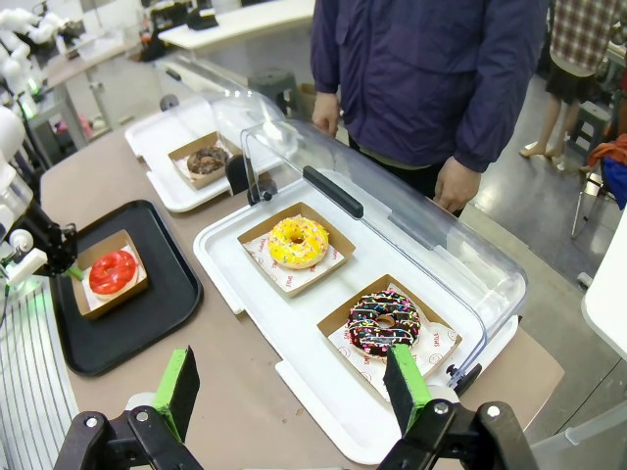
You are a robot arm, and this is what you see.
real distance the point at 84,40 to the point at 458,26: 2.41 m
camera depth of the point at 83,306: 0.50 m
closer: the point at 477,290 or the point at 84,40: the point at 477,290
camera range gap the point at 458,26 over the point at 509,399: 0.07 m
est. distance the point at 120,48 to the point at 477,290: 2.11 m
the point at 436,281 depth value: 0.49 m
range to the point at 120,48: 1.60 m
